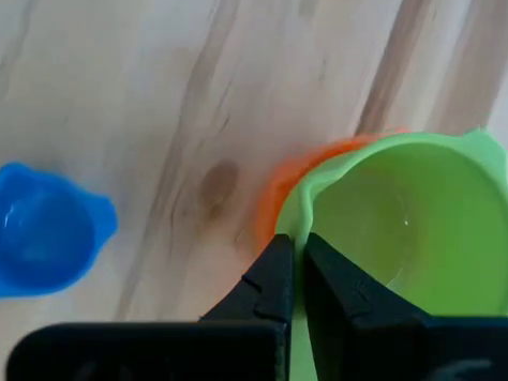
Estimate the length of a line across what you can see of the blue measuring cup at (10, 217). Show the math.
Actual size ≈ 5.7 cm
Edges: (6, 166), (18, 296)
Size in the image = √((18 - 6)² + (296 - 166)²) = 131 px
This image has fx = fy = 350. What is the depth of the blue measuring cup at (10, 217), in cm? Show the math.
Distance from the camera = focal length · actual size / size in the image = 350 · 5.7 / 131 = 15.2 cm
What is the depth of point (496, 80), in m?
0.228
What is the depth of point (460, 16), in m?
0.217
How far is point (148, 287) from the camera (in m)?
0.186
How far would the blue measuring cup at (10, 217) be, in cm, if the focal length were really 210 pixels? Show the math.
Distance from the camera = focal length · actual size / size in the image = 210 · 5.7 / 131 = 9.1 cm
